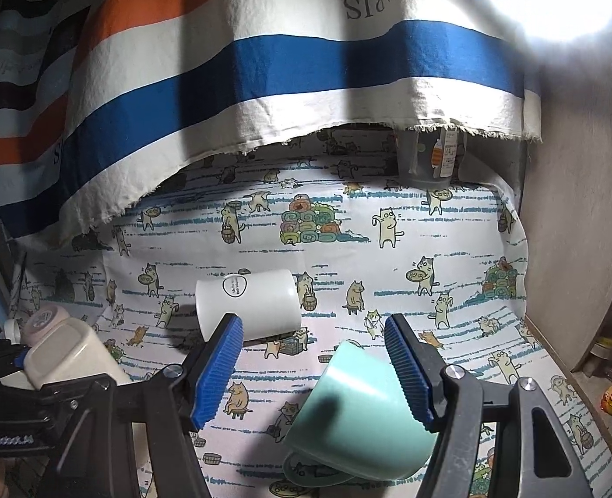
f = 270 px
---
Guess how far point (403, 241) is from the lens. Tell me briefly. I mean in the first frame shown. Looks like 32.3 centimetres.
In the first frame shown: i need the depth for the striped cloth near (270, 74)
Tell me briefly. Estimated at 20.9 centimetres.
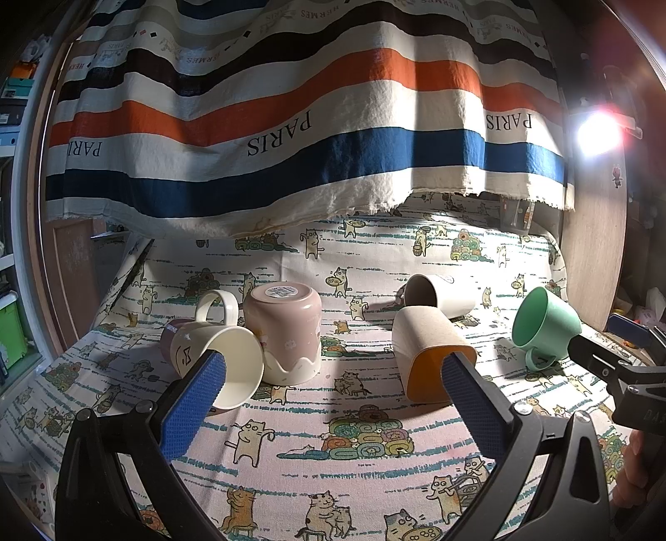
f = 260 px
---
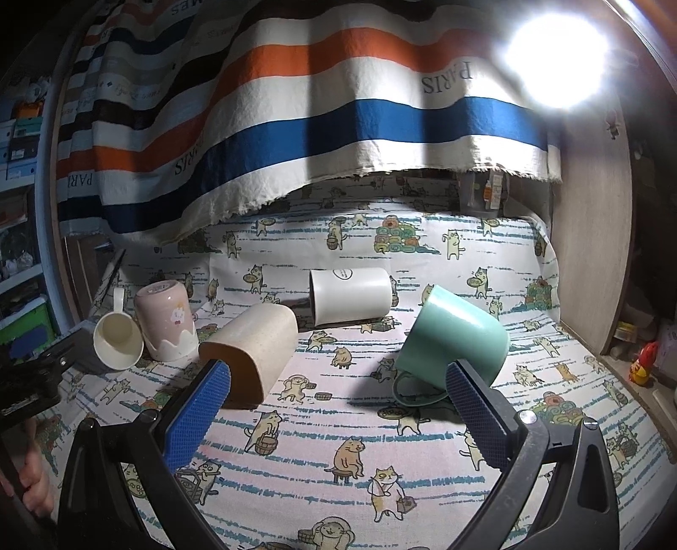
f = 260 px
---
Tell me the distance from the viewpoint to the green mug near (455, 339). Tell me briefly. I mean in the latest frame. Close to 19.4 centimetres.
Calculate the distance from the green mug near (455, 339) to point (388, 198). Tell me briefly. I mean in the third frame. They're about 37.5 centimetres apart.
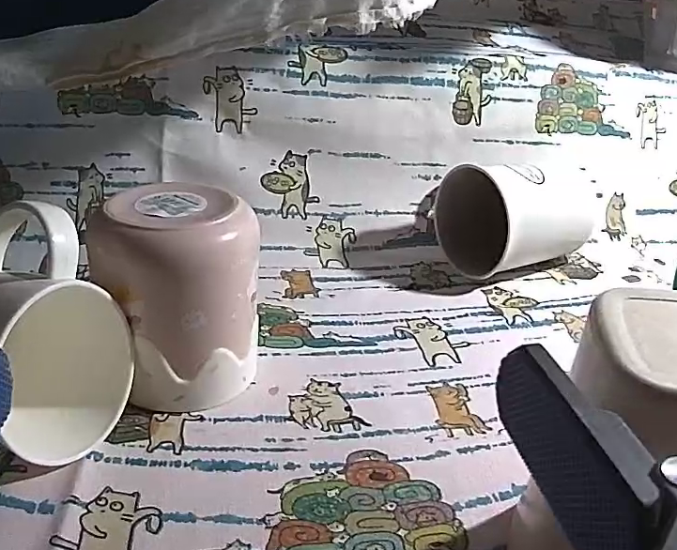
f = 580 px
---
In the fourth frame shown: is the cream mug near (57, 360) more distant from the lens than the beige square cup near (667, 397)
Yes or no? Yes.
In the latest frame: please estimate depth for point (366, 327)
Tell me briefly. Somewhere near 34.6 centimetres.
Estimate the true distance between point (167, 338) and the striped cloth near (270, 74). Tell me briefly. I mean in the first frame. roughly 33.3 centimetres
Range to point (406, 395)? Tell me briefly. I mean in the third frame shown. About 21.6 centimetres from the camera.
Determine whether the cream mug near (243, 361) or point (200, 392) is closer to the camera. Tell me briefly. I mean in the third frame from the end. The closer one is point (200, 392).
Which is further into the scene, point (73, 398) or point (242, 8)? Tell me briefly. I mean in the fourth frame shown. Point (242, 8) is farther.
